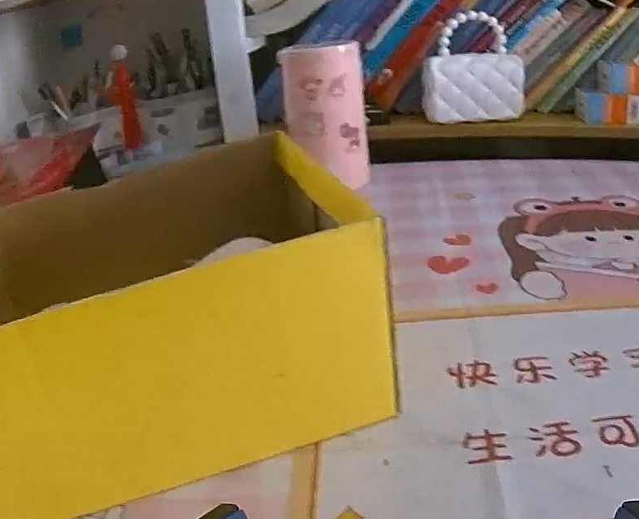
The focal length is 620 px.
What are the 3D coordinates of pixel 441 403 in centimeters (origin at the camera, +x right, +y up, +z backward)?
(6.8, -8.1, -33.4)

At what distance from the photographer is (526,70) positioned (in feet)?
2.467

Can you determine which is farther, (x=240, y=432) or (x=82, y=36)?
(x=82, y=36)

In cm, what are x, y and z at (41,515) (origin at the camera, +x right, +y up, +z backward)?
(-15.2, -12.5, -28.0)

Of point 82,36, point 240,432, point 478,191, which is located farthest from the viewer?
point 82,36

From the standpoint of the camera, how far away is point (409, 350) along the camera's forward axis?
0.384 metres

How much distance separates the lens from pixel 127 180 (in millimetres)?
438

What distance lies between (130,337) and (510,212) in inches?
16.35

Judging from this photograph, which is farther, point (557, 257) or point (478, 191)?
point (478, 191)

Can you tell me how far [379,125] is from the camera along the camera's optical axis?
0.763m

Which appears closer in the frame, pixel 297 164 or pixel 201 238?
pixel 297 164

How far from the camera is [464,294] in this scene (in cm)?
44.1

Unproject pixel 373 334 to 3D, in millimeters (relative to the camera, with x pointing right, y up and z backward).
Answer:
(27, -37, -301)

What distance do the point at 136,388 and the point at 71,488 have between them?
0.071 m

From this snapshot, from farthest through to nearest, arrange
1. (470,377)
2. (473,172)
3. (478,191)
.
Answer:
(473,172), (478,191), (470,377)

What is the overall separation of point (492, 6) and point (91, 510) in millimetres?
718

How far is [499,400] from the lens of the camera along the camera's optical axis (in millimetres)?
328

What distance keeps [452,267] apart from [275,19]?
43.5 cm

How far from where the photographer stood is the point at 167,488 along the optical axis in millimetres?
299

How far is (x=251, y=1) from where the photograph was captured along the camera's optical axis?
2.425ft

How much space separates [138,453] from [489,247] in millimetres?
338

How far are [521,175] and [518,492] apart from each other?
472mm

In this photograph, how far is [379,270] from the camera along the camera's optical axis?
11.33 inches
